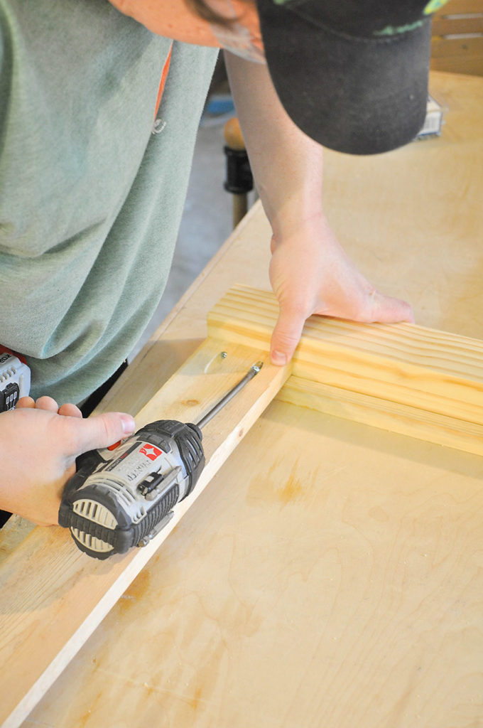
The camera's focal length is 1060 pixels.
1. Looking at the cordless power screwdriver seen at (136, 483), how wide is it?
about 0.093 m
